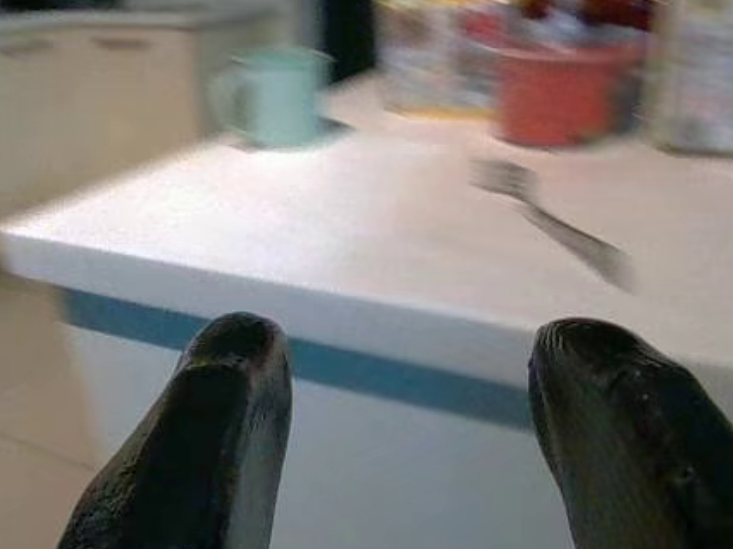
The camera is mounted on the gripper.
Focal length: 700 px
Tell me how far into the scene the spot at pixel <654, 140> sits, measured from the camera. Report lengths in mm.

590

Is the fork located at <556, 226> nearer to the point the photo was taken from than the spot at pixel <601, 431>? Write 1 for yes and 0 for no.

0

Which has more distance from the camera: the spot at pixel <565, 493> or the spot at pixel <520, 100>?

spot at pixel <520, 100>

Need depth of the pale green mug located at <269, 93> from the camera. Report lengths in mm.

596

